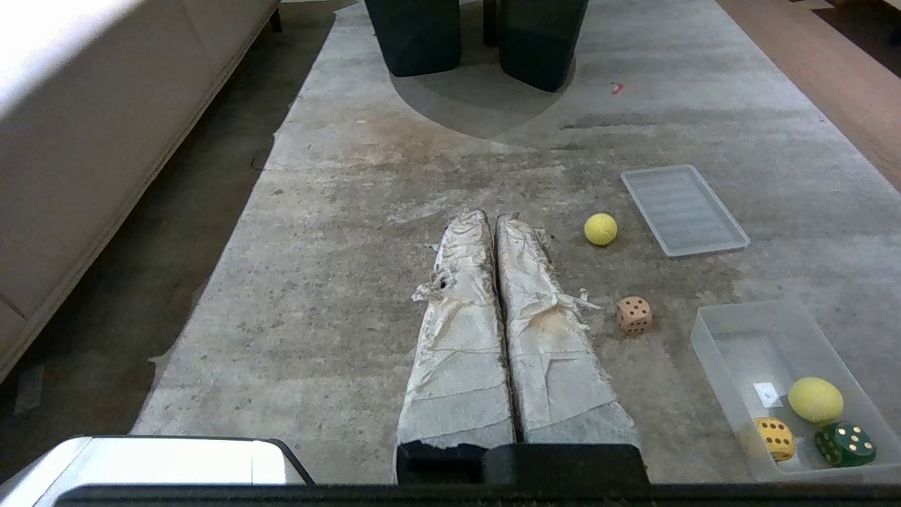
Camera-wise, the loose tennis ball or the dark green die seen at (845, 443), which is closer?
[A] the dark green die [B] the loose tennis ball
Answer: A
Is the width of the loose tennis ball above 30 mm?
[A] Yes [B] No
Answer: A
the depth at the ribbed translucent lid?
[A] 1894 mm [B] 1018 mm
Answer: B
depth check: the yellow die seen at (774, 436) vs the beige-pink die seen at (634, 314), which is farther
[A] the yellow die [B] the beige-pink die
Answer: B
